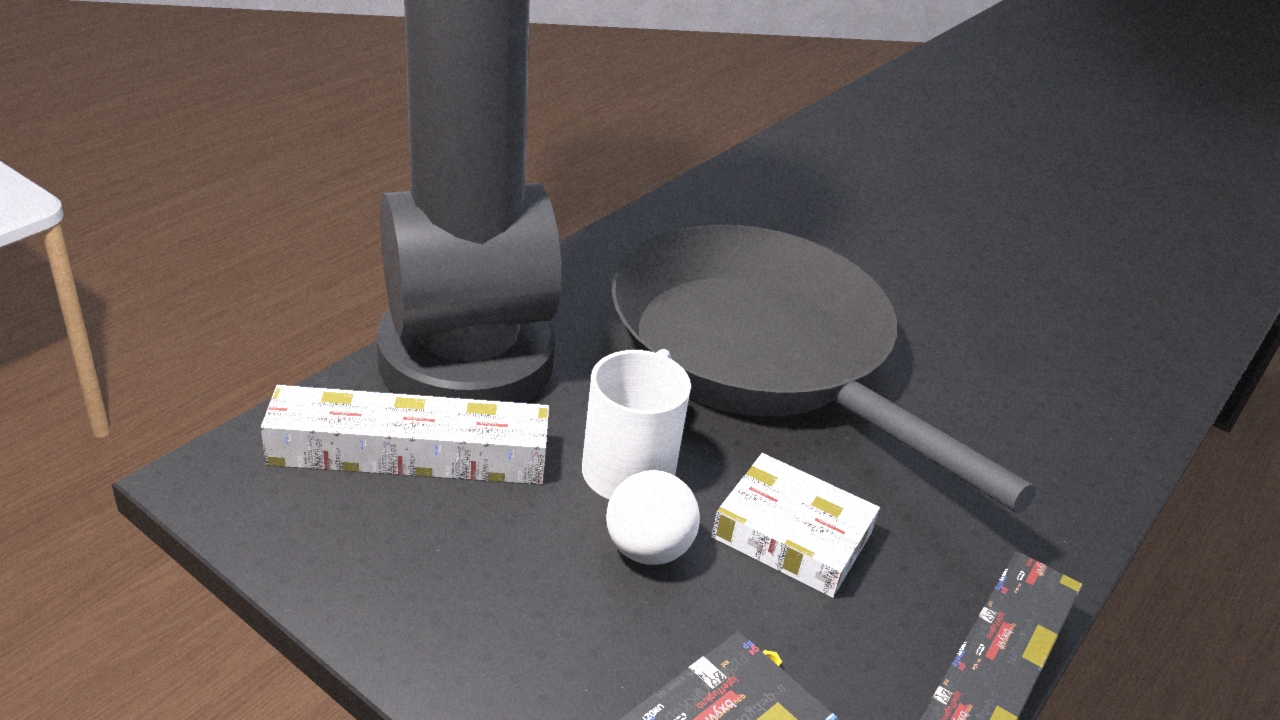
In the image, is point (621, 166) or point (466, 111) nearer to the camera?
point (466, 111)

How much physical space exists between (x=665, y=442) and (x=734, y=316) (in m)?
0.25

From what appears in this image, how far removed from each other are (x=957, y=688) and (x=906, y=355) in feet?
1.24

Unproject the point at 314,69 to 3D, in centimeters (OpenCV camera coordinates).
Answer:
(-93.1, -83.1, 322.4)

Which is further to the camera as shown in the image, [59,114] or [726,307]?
[59,114]

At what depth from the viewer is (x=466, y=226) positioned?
0.79 metres

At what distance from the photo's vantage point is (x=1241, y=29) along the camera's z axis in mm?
1766

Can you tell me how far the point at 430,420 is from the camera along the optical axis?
793mm

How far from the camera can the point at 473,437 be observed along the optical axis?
784mm

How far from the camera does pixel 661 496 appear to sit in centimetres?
72.5

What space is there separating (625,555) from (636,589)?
0.076ft

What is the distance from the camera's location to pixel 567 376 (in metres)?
0.91

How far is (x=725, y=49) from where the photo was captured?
367.0cm

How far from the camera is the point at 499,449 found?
2.576 ft

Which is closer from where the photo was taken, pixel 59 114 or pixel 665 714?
pixel 665 714

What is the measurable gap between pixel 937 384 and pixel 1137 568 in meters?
1.28

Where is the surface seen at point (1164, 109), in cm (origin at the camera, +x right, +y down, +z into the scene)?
(68.7, -32.8, 147.8)

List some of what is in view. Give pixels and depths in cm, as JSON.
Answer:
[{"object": "ball", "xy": [653, 517], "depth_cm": 72.0}, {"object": "box", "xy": [405, 434], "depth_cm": 77.9}]
